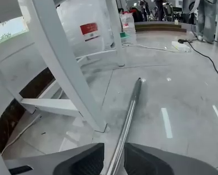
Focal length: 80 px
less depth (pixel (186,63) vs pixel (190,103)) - Pixel (190,103).
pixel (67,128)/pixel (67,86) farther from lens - Pixel (67,128).
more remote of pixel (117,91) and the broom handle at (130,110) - Pixel (117,91).
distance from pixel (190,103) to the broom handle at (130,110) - 0.164 m.
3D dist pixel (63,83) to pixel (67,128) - 0.159 m.
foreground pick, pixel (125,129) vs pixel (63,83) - Pixel (63,83).
